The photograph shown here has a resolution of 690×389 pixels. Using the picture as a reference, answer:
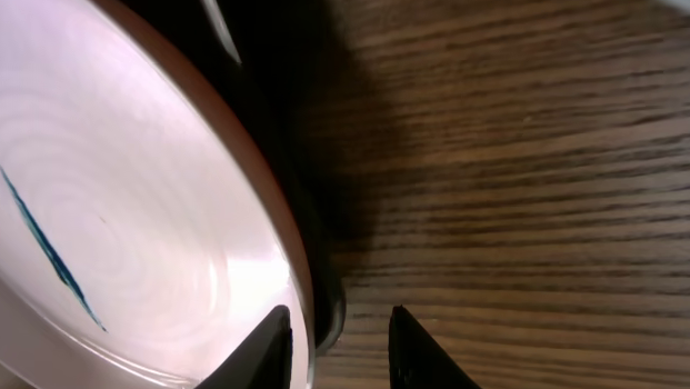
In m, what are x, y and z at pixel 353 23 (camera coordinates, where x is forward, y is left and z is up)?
(0.075, -0.002, 0.036)

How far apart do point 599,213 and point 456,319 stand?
5.4 cm

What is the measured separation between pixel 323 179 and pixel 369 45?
0.124 ft

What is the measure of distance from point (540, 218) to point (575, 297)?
0.095 ft

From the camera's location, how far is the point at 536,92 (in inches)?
2.86

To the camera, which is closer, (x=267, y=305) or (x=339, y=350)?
(x=267, y=305)

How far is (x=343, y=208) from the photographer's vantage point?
4.07 inches

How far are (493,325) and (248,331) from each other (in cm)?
8.3

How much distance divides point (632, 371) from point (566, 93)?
92mm

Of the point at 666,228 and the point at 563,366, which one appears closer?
the point at 666,228

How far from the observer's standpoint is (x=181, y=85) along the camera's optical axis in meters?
0.076

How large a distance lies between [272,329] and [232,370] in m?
0.017

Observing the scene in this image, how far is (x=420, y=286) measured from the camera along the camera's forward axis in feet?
0.369

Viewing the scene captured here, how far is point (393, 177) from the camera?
93 mm

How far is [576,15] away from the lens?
0.064m

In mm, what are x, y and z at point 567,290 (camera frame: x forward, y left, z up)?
(98, -60, -26)

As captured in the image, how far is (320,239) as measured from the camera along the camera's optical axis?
0.113 metres

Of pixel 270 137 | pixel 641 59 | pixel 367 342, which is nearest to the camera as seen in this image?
pixel 641 59

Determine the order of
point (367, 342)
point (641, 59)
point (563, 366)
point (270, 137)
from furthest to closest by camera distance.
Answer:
point (367, 342) > point (563, 366) > point (270, 137) > point (641, 59)

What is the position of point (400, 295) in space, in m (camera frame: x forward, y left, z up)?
(0.117, -0.018, -0.033)

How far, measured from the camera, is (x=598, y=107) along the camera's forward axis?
7.1cm

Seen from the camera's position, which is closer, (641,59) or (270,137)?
(641,59)

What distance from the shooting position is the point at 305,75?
0.084 m
